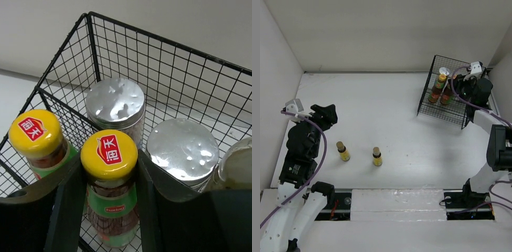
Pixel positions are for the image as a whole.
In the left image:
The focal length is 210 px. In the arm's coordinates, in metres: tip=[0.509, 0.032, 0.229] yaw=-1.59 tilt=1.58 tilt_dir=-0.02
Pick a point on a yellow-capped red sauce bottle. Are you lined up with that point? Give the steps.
Yellow-capped red sauce bottle: pixel (109, 150)
Spot straight below the gripper: (111, 154)
Error right in the image ≈ 0.000 m
Error up in the image ≈ -0.016 m
Image right, in the arm's axes = (cos(yaw), sin(yaw)) = (cos(-1.59), sin(-1.59)) = (-0.019, -1.000)
Image up, in the arm's axes = (-sin(yaw), cos(yaw)) = (1.000, -0.019)
Move = error right × image right + error up × image up = 0.000 × (-0.019, -1.000) + (-0.016) × (1.000, -0.019) = (-0.016, 0.000) m
Goal = tip + move = (0.509, 0.032) + (-0.016, 0.000) = (0.493, 0.032) m
Distance to move = √((-0.016)² + 0.000²) = 0.016 m
Lined up (within 0.02 m)? 0.016 < 0.02, so yes
